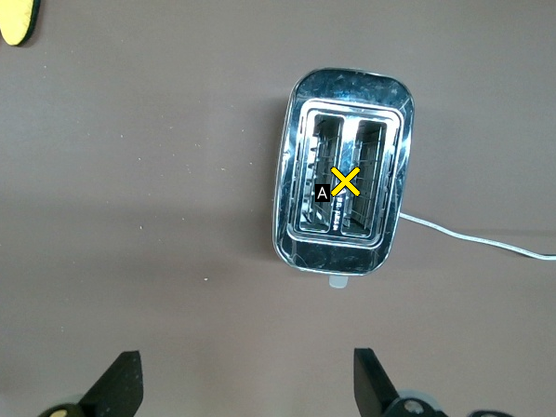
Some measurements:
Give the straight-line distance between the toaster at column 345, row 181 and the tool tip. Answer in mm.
305 millimetres
